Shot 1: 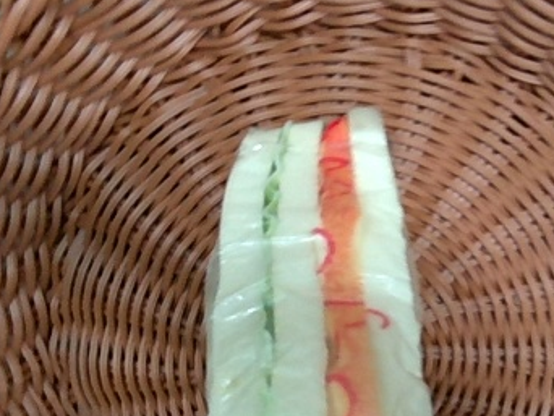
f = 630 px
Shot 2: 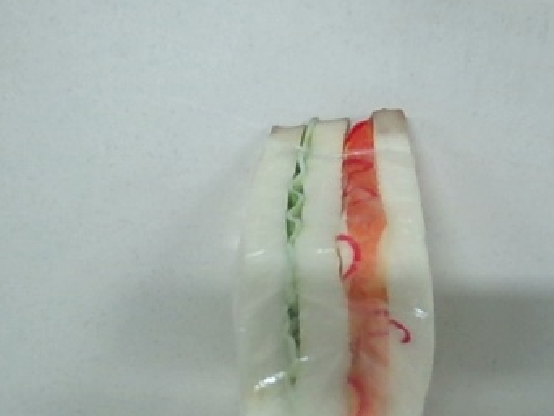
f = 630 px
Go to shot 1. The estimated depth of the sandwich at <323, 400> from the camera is 5.0 inches.
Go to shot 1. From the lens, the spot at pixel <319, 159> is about 7.3 inches away.
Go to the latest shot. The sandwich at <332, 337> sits 5.6 inches from the camera.
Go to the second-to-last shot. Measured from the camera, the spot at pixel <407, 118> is 8.6 inches away.
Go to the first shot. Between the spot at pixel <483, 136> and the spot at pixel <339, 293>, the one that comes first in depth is the spot at pixel <339, 293>.
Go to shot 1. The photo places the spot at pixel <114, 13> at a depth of 8.0 inches.
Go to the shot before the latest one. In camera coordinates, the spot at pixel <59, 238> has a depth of 9.4 inches.
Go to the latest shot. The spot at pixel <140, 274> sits 8.7 inches from the camera.
